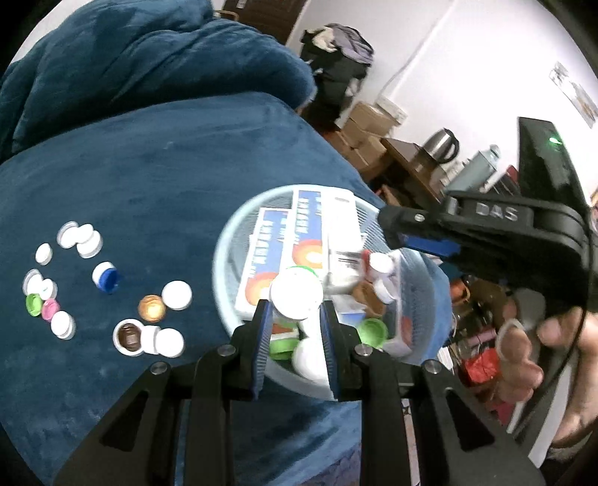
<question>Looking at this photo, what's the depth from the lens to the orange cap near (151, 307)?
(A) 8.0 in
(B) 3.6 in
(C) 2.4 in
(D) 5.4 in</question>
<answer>A</answer>
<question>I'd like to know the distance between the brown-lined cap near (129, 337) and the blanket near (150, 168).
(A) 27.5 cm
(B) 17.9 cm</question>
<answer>A</answer>
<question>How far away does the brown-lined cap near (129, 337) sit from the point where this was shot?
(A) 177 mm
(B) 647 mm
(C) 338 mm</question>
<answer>A</answer>
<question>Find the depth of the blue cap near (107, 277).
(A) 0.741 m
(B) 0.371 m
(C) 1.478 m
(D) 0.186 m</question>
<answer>D</answer>
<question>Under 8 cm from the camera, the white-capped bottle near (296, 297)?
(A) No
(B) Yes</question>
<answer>A</answer>
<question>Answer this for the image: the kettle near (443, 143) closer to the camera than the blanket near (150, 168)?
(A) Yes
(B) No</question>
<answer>B</answer>
